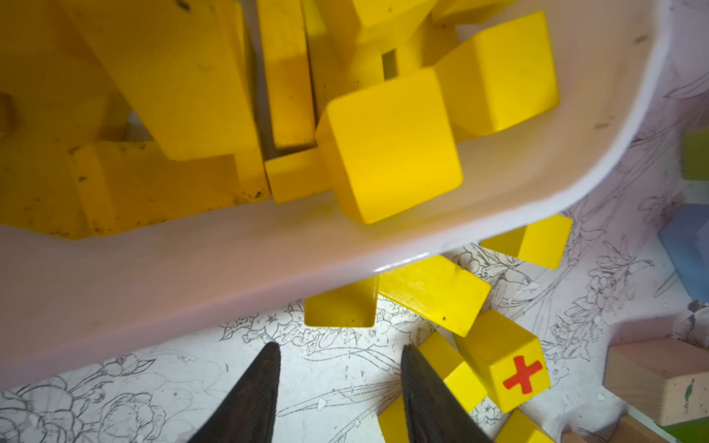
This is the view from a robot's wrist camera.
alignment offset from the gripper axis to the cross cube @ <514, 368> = Right: 8.3 cm / down: 2.7 cm.
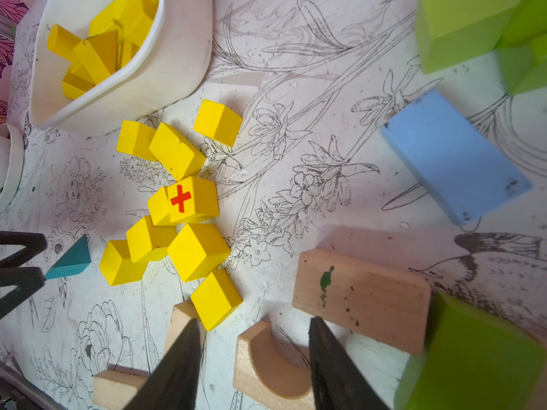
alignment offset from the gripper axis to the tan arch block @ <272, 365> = Right: 1.1 cm / down: 6.5 cm.
